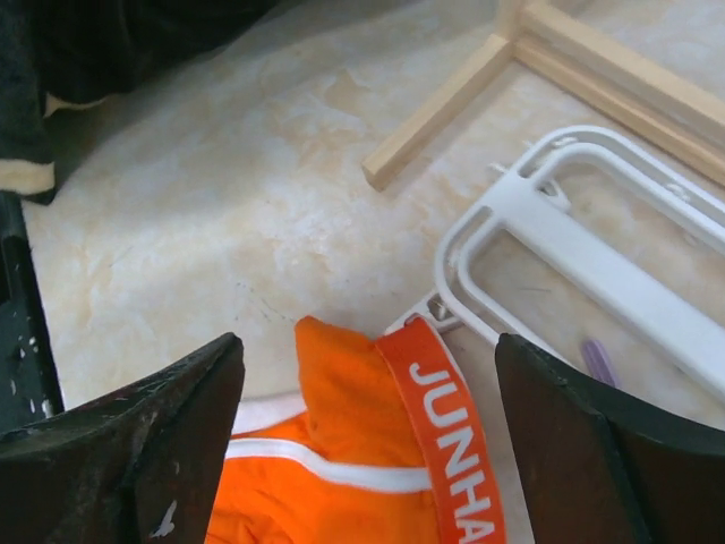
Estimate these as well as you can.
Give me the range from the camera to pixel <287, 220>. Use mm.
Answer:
I'd say 319 mm.
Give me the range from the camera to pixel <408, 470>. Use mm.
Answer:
I'd say 210 mm.
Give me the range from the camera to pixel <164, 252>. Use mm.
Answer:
I'd say 327 mm.
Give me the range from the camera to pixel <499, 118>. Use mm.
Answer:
I'd say 315 mm.
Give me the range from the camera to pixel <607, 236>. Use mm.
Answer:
I'd say 278 mm.
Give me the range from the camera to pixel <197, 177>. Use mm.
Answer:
I'd say 341 mm.
